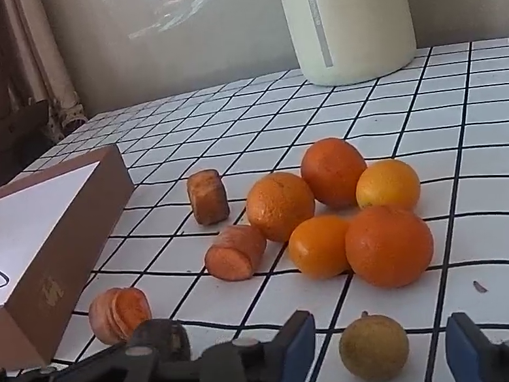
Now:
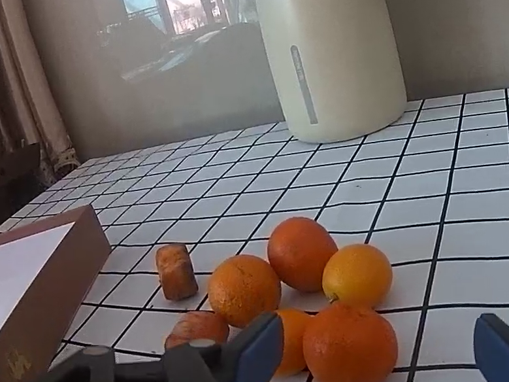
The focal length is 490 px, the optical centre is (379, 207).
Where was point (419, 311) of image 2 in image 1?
[447, 221]
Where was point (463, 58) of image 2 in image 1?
[469, 8]
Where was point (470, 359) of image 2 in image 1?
[500, 258]
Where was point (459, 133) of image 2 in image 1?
[469, 75]
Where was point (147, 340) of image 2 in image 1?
[182, 261]
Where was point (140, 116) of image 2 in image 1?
[149, 70]
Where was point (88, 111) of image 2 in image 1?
[96, 67]
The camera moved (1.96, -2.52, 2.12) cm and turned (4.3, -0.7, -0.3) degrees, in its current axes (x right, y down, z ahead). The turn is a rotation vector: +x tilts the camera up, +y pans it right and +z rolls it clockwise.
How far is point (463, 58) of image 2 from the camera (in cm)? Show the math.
In image 1: (469, 8)
Lens distortion: too large to triangulate
Estimated depth ≈ 54.5 cm
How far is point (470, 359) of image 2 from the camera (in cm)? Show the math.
In image 1: (500, 258)
Lens distortion: too large to triangulate
Estimated depth ≈ 20.1 cm
